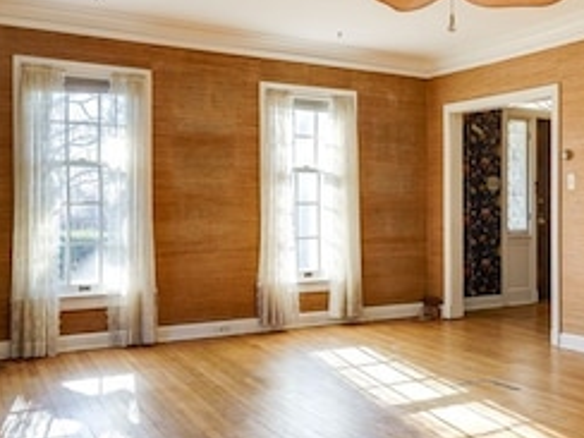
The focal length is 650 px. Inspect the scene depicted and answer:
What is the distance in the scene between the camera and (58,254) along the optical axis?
19.4 feet

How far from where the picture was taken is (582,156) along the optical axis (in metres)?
5.16

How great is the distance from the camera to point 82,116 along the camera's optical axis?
6.01 meters

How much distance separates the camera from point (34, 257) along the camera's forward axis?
576cm

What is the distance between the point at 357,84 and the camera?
22.6 feet

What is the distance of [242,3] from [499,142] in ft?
12.6

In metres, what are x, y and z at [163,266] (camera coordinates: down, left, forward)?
(0.42, 1.08, 6.22)

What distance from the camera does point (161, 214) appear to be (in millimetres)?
6195

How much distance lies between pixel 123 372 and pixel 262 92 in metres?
2.84

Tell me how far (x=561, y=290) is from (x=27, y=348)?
4434 millimetres

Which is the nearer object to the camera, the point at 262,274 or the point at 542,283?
the point at 262,274

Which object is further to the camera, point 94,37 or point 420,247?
point 420,247

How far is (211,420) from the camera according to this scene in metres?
3.99

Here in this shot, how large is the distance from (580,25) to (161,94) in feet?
12.2

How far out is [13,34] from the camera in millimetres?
5808

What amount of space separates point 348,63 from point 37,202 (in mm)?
3172

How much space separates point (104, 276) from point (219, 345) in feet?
3.79

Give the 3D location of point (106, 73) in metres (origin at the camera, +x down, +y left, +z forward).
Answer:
(-1.28, 1.54, 6.02)

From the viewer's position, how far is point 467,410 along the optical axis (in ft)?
12.7

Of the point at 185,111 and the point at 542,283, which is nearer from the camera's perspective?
the point at 185,111

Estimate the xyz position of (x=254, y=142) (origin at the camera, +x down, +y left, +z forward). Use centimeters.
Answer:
(-75, 30, 648)
